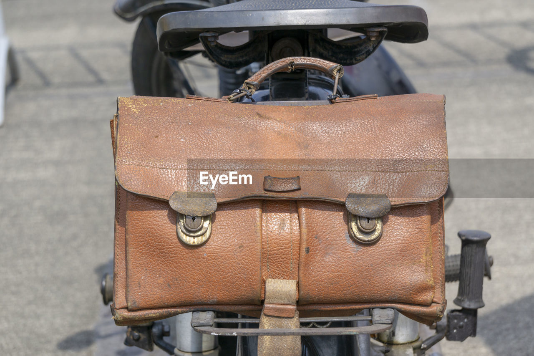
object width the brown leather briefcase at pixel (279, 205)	39.1 cm
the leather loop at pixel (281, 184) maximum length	4.3 cm
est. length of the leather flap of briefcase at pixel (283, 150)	39.8 cm
